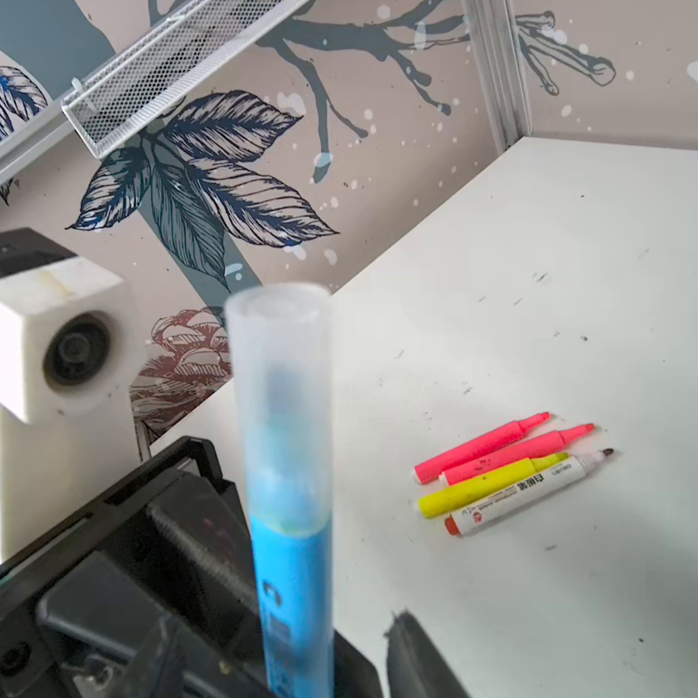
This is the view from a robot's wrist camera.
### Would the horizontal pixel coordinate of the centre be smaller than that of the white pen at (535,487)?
yes

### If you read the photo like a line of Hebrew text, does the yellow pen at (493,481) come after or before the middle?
before

